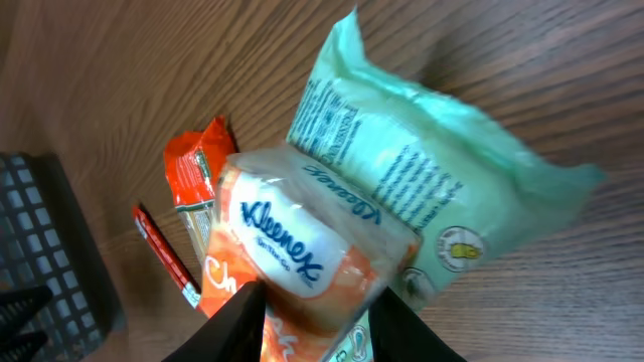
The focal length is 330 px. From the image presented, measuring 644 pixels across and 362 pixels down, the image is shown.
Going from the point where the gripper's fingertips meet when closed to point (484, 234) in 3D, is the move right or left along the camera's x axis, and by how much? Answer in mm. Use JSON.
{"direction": "right", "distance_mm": 40}

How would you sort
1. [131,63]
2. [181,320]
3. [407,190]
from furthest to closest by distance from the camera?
[181,320] → [131,63] → [407,190]

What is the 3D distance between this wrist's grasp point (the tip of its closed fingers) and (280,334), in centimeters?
1.9

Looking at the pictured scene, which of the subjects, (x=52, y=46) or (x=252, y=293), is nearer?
(x=252, y=293)

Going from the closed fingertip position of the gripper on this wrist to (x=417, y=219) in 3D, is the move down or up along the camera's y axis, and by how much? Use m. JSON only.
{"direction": "up", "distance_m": 0.024}

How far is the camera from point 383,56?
0.618 feet

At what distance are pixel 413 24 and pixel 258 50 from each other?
0.383ft

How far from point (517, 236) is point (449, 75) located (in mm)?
117

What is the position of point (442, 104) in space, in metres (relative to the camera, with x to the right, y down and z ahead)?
(0.031, -0.019, 0.083)

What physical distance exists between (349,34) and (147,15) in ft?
0.967

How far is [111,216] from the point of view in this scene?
19.12 inches

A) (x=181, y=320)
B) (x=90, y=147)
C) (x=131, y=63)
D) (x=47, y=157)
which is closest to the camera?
(x=131, y=63)

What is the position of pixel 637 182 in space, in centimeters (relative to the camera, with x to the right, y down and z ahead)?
(13.7, 0.1, 13.9)

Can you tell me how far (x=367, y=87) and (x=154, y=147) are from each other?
1.100 ft

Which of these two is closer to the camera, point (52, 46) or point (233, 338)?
point (233, 338)

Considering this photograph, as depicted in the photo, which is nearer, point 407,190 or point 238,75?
point 407,190

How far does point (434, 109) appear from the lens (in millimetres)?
84

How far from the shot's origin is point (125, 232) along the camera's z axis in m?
0.471

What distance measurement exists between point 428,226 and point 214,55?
9.60 inches

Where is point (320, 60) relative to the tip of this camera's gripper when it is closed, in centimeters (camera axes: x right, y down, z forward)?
(0.1, -7.1, 0.5)

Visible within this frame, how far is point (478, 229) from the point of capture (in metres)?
0.079

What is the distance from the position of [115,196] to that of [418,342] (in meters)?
0.504

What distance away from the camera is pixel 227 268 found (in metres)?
0.111

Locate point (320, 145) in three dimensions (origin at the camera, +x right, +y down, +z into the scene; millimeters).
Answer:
(0, -11, 102)

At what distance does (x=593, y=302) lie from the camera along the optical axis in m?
0.160

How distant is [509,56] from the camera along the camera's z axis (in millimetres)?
154

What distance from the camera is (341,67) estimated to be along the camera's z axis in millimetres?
94
